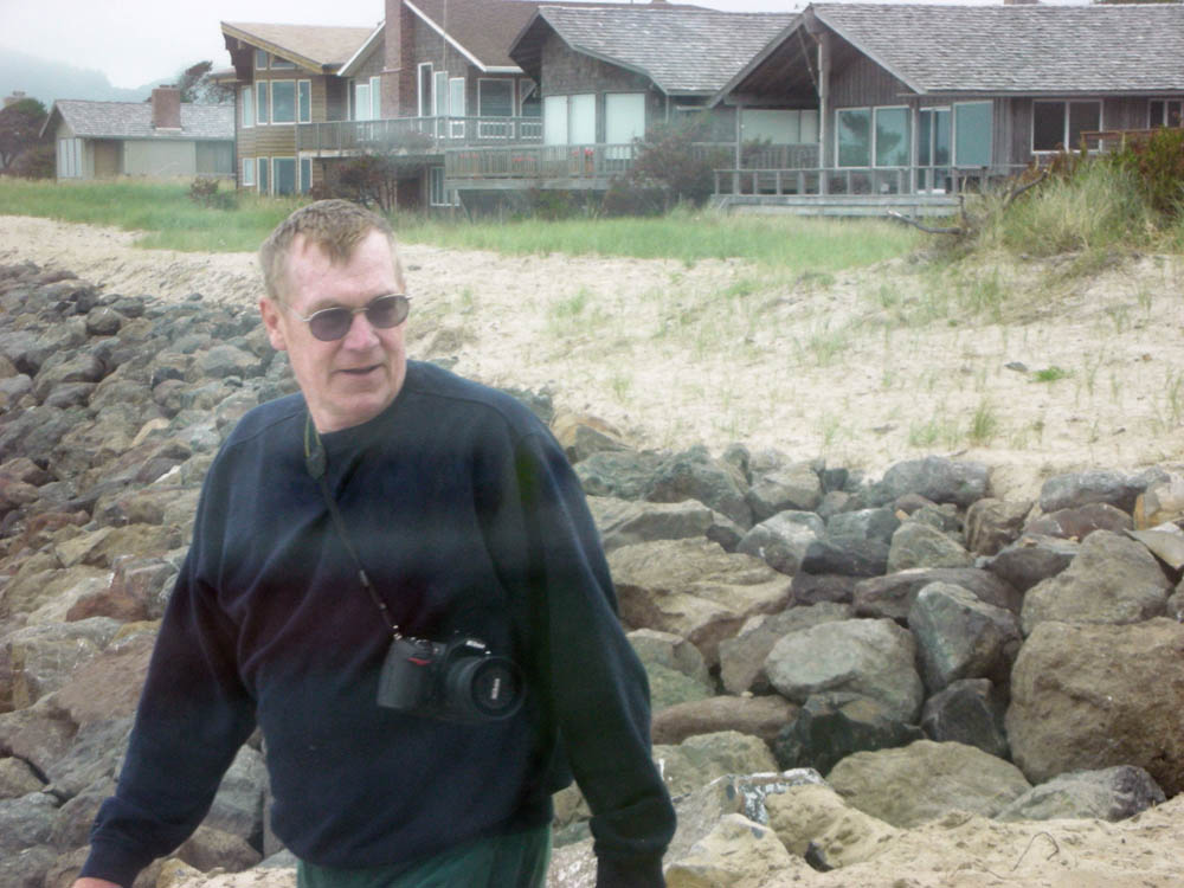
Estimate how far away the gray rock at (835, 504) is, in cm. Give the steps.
Edges: (816, 512), (850, 494)
Actual span ≈ 18.4 cm
Span in pixels = √((850 − 816)² + (512 − 494)²) = 38 px
Focal length ≈ 3580 px
Distance from the camera = focal length × actual span / span in pixels = 3580 × 18.4 / 38 = 1733.5 cm
